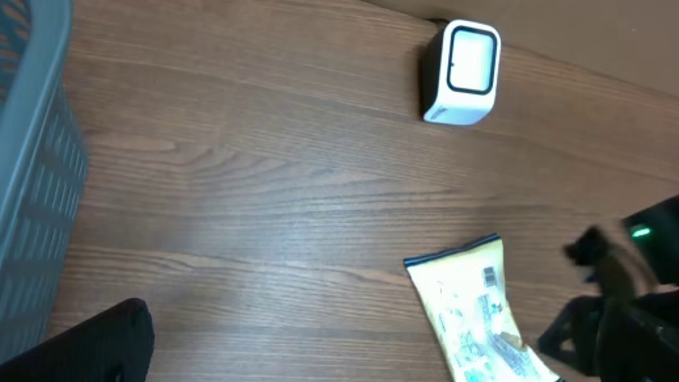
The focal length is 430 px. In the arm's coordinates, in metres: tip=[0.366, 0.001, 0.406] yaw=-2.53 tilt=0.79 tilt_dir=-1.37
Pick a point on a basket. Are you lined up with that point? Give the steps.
Basket: at (15, 138)
Where the gripper would land if it went straight down: (224, 287)
Error right in the picture ≈ -0.119 m
Error up in the picture ≈ 0.071 m
Picture right, in the arm's axes = (cos(yaw), sin(yaw)) = (cos(-2.53), sin(-2.53)) = (-0.819, -0.574)
Picture up, in the arm's axes = (-sin(yaw), cos(yaw)) = (0.574, -0.819)
Move = error right * picture right + error up * picture up = -0.119 * (-0.819, -0.574) + 0.071 * (0.574, -0.819) = (0.138, 0.010) m
New position = tip + move = (0.366, 0.001) + (0.138, 0.010) = (0.504, 0.011) m
Length of the move = sqrt(0.138^2 + 0.010^2) = 0.138 m
Lined up (within 0.02 m)? 0.138 >= 0.02, so no
